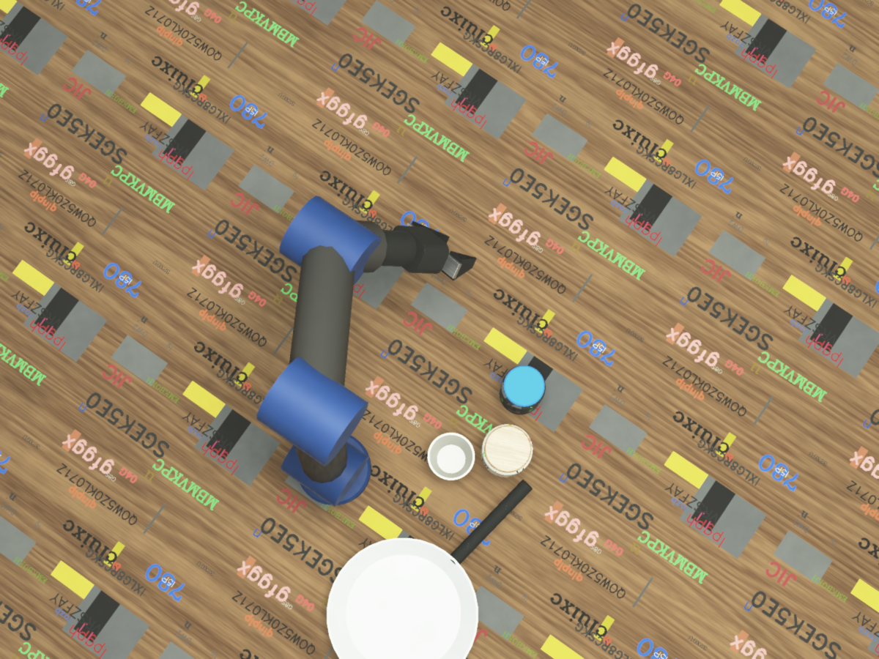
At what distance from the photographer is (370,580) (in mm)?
2091

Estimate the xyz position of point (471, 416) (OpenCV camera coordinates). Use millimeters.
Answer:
(53, 144, 2135)

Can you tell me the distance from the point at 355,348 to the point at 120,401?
1.313ft

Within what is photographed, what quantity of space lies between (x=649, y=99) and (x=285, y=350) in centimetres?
75.5

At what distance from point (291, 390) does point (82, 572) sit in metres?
0.798

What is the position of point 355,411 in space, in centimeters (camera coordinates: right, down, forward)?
(-9.8, 9.5, 150.3)

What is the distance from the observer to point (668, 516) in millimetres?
2106

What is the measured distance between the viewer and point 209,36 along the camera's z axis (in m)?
2.243

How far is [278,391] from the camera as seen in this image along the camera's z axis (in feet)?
4.919

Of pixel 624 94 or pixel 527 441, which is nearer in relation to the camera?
pixel 527 441

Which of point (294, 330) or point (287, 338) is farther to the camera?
point (287, 338)

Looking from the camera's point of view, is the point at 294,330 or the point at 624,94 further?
the point at 624,94

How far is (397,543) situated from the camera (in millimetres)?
2069

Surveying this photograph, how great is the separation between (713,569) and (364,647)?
0.579 metres

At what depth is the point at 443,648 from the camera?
2073mm

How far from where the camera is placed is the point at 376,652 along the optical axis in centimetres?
207.3

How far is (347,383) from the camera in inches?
84.47
